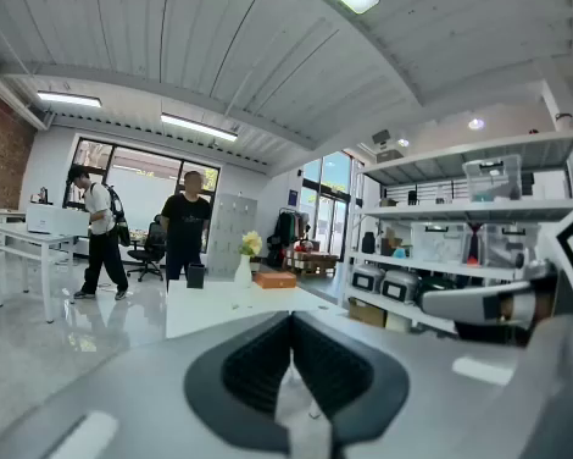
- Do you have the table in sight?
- yes
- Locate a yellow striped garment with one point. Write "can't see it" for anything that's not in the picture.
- can't see it
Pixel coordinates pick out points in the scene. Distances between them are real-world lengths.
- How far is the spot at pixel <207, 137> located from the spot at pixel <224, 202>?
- 4.6 ft
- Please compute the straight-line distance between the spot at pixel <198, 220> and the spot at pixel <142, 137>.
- 10.0 ft
